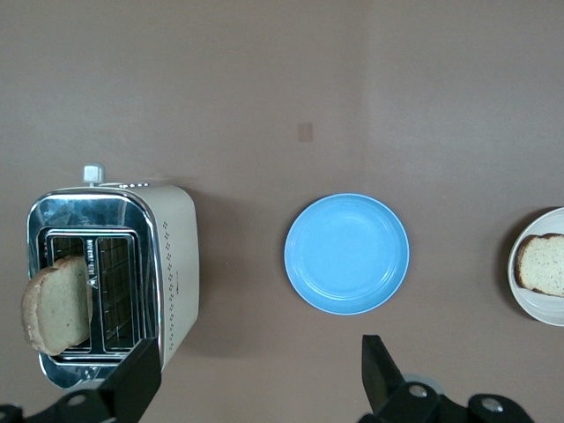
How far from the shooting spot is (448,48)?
52.3 cm

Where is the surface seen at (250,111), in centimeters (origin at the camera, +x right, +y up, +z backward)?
(-5.4, 16.4, -53.9)

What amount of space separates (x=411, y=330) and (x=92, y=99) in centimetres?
64.9

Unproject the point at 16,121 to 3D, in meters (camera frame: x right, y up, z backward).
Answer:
(-0.434, 0.152, -0.547)

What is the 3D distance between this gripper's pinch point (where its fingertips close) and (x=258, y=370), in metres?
0.48

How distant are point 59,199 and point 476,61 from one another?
0.61 m

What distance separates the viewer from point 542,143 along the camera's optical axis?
21.16 inches

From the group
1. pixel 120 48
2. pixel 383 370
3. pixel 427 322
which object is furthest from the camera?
pixel 427 322

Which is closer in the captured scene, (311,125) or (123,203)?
(123,203)

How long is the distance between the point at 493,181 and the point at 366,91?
0.25 metres

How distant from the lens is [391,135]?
0.54 meters

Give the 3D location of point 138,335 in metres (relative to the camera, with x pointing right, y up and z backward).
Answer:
(-0.173, -0.142, -0.402)

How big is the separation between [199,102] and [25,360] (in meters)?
0.55

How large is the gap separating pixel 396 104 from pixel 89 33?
49.2cm

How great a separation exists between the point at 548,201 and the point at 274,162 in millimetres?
448

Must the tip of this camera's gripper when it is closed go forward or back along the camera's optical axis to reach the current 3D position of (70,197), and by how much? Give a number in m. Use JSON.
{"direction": "forward", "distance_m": 0.214}

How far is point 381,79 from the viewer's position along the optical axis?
53.0 centimetres

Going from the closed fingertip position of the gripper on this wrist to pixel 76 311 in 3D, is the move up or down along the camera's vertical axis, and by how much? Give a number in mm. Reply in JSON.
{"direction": "down", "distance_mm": 50}

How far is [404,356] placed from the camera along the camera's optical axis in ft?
1.92

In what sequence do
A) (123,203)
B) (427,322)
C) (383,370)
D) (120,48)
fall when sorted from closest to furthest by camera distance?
(383,370) < (123,203) < (120,48) < (427,322)

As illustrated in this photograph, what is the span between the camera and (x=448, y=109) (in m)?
0.53

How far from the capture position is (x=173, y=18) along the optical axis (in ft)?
1.72

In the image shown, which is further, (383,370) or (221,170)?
(221,170)

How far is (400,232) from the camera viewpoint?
537 millimetres

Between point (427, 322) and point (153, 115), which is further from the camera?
point (427, 322)

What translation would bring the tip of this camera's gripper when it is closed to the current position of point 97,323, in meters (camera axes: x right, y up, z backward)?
(-0.211, -0.065, -0.235)

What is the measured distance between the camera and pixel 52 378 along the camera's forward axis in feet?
1.33
